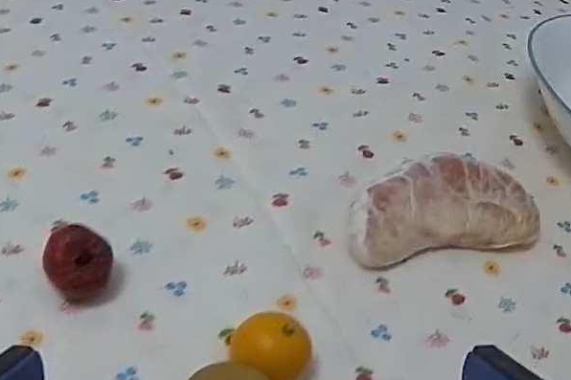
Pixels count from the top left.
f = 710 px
Prompt: Spin the picture a full turn in its own plane. Which side of the orange citrus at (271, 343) is the dark red fruit at (79, 261) on then, right or left?
Response: Left.

Prompt: Moving the center of a region of interest from the orange citrus over to the dark red fruit at (79, 261), is the horizontal move to the left or right?
Response: Left.

Prompt: If the image is read out row by row starting from the top, is the orange citrus reached before the dark red fruit at (79, 261)?
Response: No.

Prompt: In a coordinate system for this image where y increases upward, would the dark red fruit at (79, 261) get a lower y value than the orange citrus?
Response: No.

